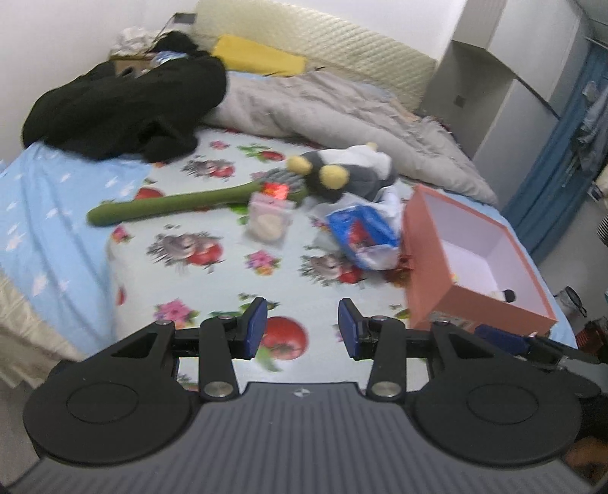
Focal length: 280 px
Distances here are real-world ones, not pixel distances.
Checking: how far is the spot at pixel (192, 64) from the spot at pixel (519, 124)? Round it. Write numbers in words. ninety-one inches
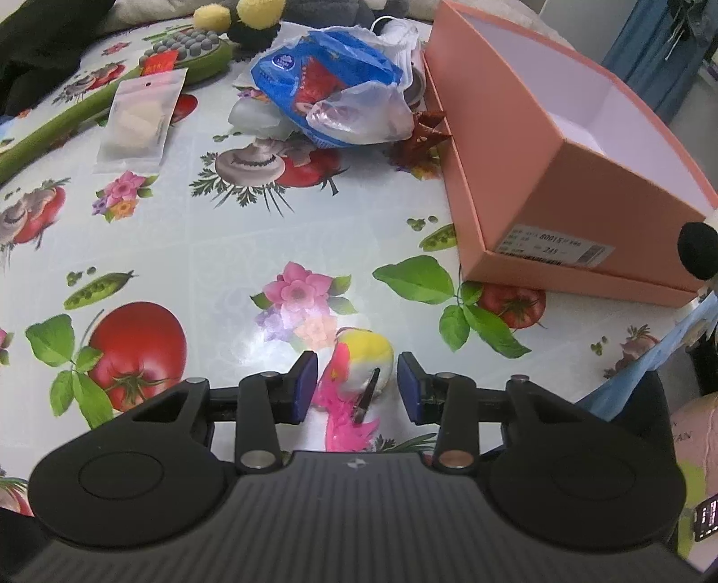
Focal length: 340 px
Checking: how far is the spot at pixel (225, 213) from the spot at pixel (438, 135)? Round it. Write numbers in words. seven inches
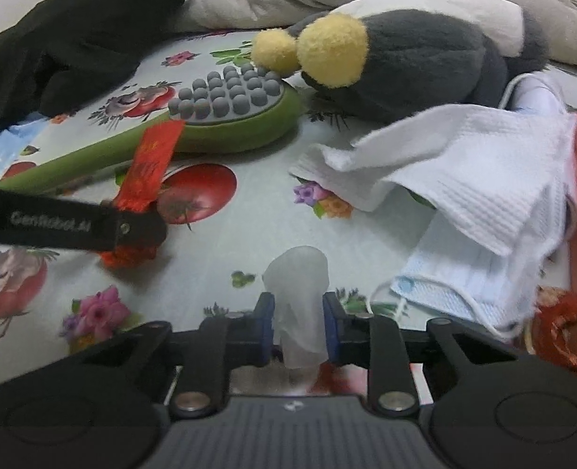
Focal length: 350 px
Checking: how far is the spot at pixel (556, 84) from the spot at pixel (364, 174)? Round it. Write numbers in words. nine inches
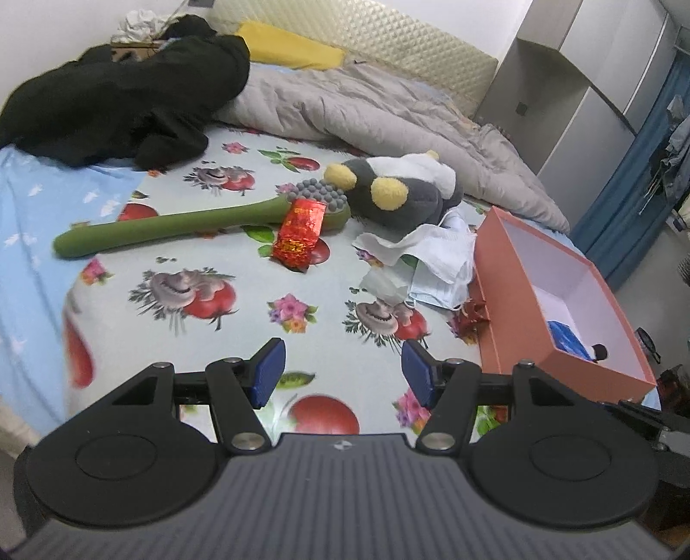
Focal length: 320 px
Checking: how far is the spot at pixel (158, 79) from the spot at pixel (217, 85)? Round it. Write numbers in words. five inches
